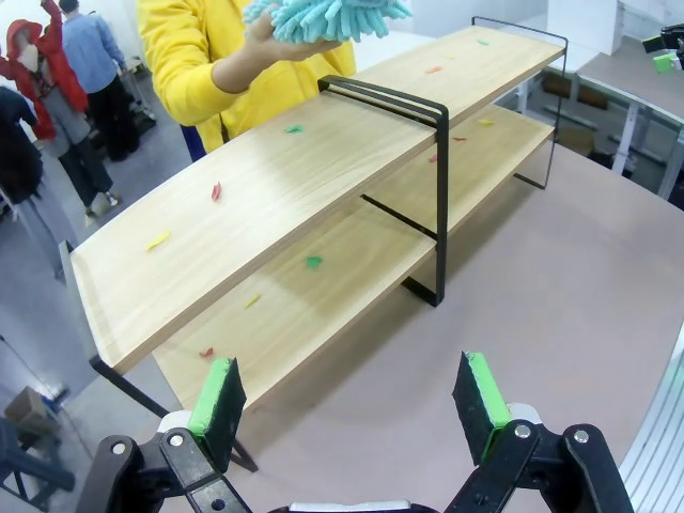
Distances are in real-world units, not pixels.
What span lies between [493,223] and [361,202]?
31.0 cm

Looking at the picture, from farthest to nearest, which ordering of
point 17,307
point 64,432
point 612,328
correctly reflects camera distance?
1. point 17,307
2. point 64,432
3. point 612,328

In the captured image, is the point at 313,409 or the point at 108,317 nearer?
the point at 108,317

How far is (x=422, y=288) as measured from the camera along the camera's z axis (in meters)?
0.68

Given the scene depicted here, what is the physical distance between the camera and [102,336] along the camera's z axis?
286mm

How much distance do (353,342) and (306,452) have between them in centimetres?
19.7

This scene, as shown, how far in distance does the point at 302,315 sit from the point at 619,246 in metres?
0.65

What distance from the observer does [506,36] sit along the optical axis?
0.58 m

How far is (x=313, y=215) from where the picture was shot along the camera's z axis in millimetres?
336

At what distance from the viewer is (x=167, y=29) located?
1.815 ft

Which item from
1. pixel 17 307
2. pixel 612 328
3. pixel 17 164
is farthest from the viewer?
pixel 17 307

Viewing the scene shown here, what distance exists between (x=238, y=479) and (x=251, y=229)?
0.40 metres

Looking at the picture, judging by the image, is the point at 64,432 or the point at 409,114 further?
the point at 64,432

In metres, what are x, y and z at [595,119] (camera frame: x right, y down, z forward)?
(1.785, -1.011, 2.198)

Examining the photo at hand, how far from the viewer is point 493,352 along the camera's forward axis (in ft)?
1.90

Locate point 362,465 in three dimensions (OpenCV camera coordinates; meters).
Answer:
(0.028, 0.290, 0.501)

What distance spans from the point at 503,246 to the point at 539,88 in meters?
1.87

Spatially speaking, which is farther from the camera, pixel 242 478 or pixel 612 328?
pixel 612 328

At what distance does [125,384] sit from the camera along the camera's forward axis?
0.28 meters

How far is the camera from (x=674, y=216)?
0.67 metres

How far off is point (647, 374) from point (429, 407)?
1.257ft

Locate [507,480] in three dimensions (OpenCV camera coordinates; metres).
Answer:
(0.038, 0.051, 0.075)

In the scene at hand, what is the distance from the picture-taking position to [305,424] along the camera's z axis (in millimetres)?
556
